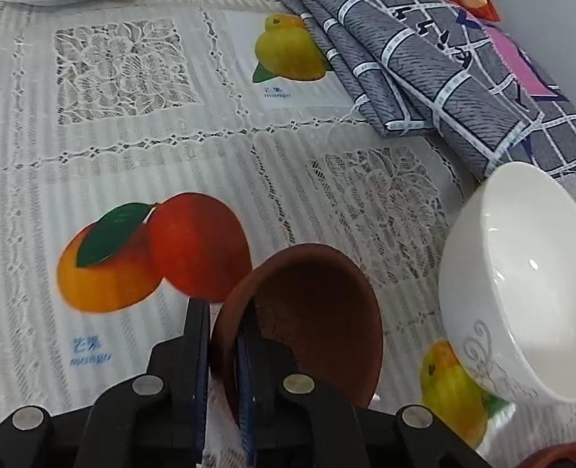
Input: Does the spot at 251,83 lie farther from the camera than the spot at 544,133?
a: Yes b: No
Output: b
Input: What's the straight distance from the spot at 42,326 over to the spot at 373,433?
a: 5.8 cm b: 12.5 cm
Output: b
Input: How far does the camera sit from the spot at 193,178?
a: 17.6 cm b: 12.3 cm c: 8.6 cm d: 25.3 cm
Output: a
Input: More than 3.4 cm between the camera and the spot at 373,433?
a: Yes b: No
Output: a
Input: Work out whether the spot at 319,428 or the spot at 304,198 is the more distant one.
a: the spot at 319,428 b: the spot at 304,198
Output: b
Input: From this vantage point, how far off is the spot at 42,326?
a: 8.4 cm b: 12.6 cm
Output: b
